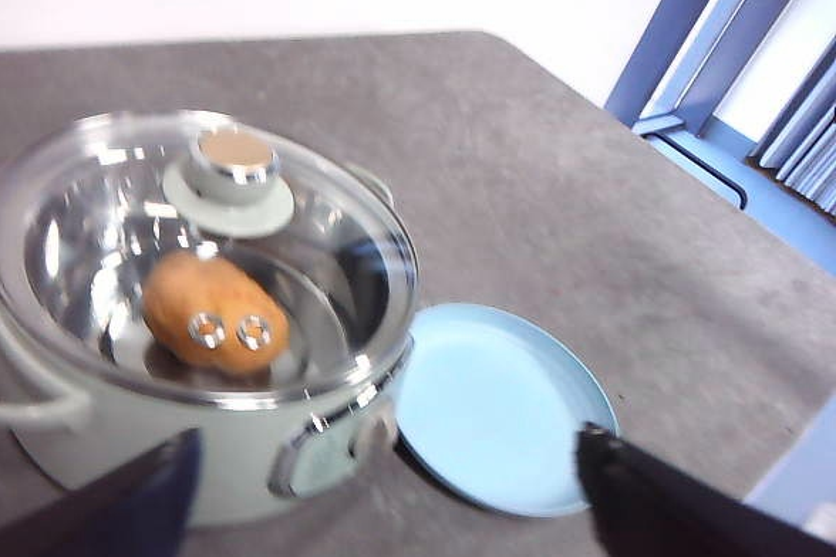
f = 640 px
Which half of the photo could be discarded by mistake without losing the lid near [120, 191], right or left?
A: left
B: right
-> B
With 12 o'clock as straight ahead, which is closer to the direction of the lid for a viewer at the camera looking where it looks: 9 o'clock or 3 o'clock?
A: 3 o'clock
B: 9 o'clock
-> B
